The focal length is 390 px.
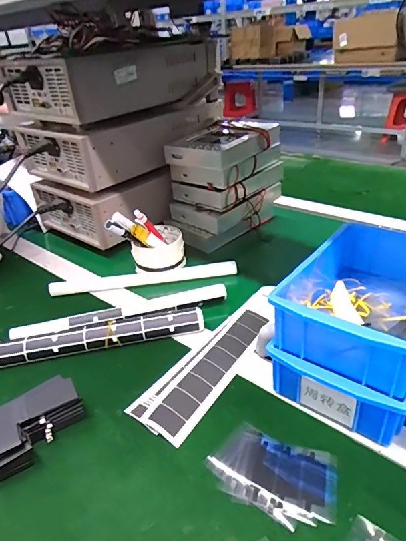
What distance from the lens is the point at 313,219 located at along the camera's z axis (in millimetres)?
815

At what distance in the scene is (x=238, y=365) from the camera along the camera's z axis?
460 millimetres

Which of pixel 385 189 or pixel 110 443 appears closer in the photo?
pixel 110 443

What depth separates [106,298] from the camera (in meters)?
0.62

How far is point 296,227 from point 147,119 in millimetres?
364

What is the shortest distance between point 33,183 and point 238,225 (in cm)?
41.8

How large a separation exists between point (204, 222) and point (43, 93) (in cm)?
33.4

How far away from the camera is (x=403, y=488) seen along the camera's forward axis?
0.33 metres

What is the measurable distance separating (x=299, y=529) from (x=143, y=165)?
0.61 metres

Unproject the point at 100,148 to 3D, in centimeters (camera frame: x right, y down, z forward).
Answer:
(-16.5, -19.7, 63.8)

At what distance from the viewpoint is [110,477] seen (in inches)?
13.89

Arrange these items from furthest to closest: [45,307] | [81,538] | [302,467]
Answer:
[45,307] → [302,467] → [81,538]

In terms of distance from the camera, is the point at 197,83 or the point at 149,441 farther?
the point at 197,83

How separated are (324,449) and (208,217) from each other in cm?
43.8

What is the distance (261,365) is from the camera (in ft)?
1.52

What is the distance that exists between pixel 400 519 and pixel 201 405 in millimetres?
196

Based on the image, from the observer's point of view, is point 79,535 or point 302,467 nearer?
point 79,535

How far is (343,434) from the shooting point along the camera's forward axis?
1.244 ft

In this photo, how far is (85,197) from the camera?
683mm

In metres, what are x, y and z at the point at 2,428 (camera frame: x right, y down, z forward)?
(-0.188, 0.148, 0.369)

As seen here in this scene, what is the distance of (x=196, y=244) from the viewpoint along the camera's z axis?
71.4 centimetres

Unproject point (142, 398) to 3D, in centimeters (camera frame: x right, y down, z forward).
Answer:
(-6.6, 14.0, 42.9)

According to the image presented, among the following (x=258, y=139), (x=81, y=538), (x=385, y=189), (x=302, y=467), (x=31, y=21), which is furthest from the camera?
(x=31, y=21)
